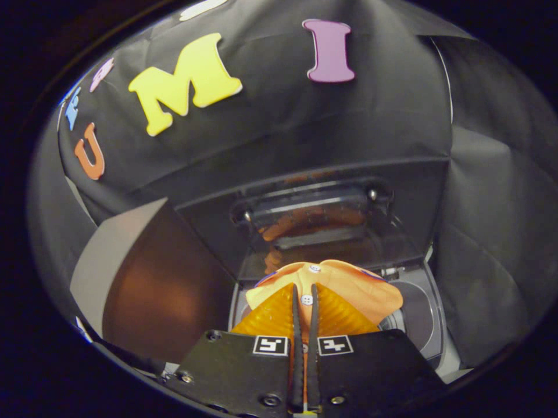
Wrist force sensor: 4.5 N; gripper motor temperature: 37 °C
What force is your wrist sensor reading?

My wrist force sensor reads 4.5 N.

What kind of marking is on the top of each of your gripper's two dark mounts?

Each one has a black-and-white square marker on it.

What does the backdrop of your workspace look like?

Black fabric with colorful letters on it

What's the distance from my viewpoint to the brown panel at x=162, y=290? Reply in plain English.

The camera is 267 mm from the brown panel at x=162, y=290.

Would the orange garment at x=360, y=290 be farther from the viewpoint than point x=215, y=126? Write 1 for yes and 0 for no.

0

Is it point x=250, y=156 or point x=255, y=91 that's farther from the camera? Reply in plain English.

Point x=250, y=156, I'd say.

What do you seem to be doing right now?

Grasping or handling a piece of fabric

